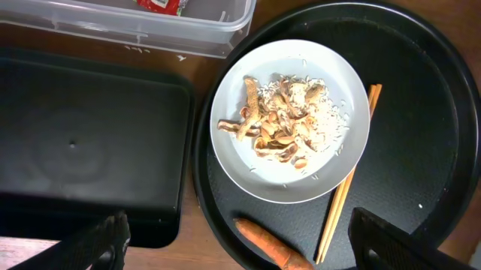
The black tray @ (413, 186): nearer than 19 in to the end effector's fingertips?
yes
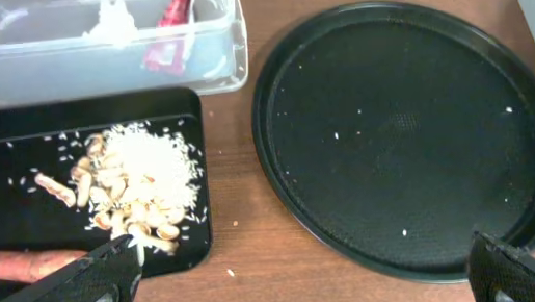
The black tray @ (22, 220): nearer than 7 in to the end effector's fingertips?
no
